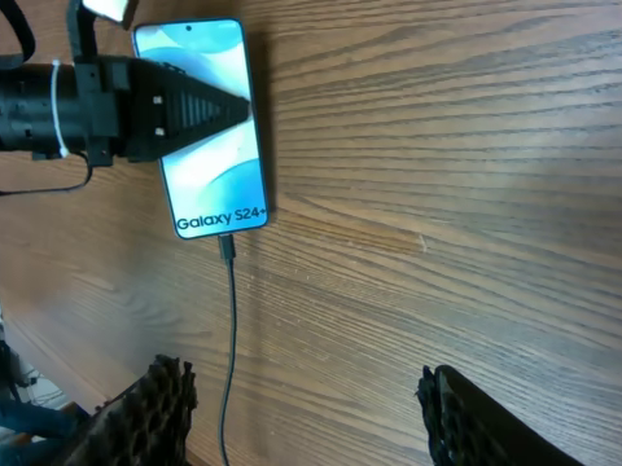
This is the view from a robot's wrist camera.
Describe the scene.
A phone with a lit screen lies on a brown wood-grain table, with a dark cable plugged into its bottom end. A black robot gripper reaches over it from the left, and two dark textured gripper fingers show at the bottom edge.
How much lateral travel brings the tool tip in line with the phone at 210,154? In millimetres, please. Answer in JSON. Positive means right.
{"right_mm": -81}
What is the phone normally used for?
Calls, messages and apps
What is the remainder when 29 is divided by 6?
5
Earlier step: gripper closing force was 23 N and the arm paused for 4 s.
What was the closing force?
The gripper closing force was 23 N.
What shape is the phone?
Rectangular with rounded corners
Estimate how far from the lens the phone at 210,154 is. In millimetres, please. Answer in JSON.
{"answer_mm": 315}
